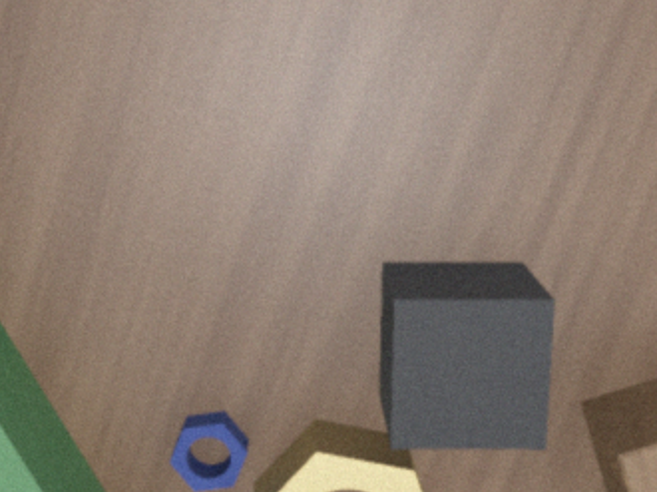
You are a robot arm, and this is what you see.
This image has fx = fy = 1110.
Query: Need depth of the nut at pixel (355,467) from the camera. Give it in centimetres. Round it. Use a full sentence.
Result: The nut at pixel (355,467) appears at a camera distance of 25 cm.
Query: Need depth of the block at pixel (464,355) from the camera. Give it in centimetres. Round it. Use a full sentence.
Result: The block at pixel (464,355) appears at a camera distance of 23 cm.
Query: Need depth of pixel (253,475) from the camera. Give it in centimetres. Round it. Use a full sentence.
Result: Pixel (253,475) appears at a camera distance of 27 cm.
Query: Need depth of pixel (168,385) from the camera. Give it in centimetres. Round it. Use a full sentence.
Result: Pixel (168,385) appears at a camera distance of 26 cm.
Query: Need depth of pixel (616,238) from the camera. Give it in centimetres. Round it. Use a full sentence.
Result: Pixel (616,238) appears at a camera distance of 26 cm.
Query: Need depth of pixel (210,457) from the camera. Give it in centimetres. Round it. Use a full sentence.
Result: Pixel (210,457) appears at a camera distance of 27 cm.
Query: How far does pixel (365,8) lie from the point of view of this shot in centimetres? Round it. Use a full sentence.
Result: The camera sees pixel (365,8) at a depth of 24 cm.
